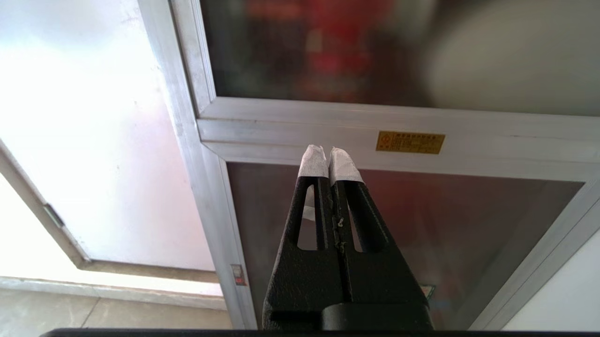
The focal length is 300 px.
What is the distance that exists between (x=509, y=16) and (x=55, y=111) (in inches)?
35.89

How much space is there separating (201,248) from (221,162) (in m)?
0.629

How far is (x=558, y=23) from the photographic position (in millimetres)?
337

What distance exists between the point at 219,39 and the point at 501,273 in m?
0.650

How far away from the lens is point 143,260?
1.103 meters

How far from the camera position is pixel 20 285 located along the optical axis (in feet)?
3.953

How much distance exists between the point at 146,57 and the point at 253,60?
0.354 m

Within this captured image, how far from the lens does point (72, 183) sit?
34.48 inches

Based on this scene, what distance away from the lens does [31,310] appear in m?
1.172

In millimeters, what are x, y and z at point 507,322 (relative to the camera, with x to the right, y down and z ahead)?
(478, 351, 692)

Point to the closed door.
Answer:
[398,52]

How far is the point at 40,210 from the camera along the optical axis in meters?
0.946

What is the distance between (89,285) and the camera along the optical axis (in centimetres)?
117.6

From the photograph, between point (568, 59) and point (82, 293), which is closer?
point (568, 59)

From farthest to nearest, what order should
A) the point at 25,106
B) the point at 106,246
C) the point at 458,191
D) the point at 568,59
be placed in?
the point at 106,246
the point at 25,106
the point at 458,191
the point at 568,59

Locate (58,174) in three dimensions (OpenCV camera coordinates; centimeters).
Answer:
(-69.0, 1.0, 85.9)

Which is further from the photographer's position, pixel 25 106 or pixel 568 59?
pixel 25 106

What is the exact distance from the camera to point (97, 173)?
2.752ft
